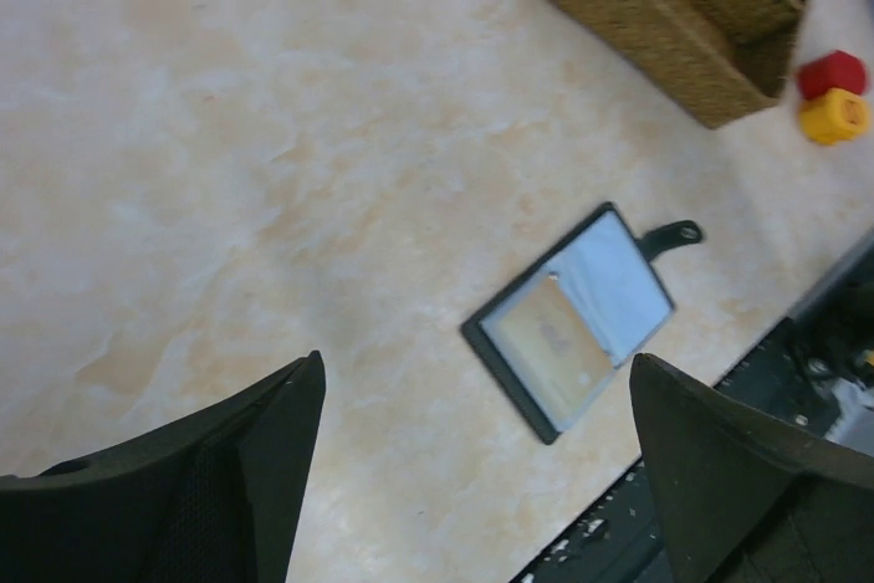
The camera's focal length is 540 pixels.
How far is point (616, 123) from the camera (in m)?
0.422
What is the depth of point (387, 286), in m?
0.334
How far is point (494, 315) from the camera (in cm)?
35.3
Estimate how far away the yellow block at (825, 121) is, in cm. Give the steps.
Actual size ≈ 6.2 cm
Opposite edges: (804, 133), (865, 102)
Size in the image = √((865 − 804)² + (133 − 102)²) = 68 px
Distance from the camera = focal length × actual size ÷ size in the image = 540 × 6.2 ÷ 68 = 49.2 cm
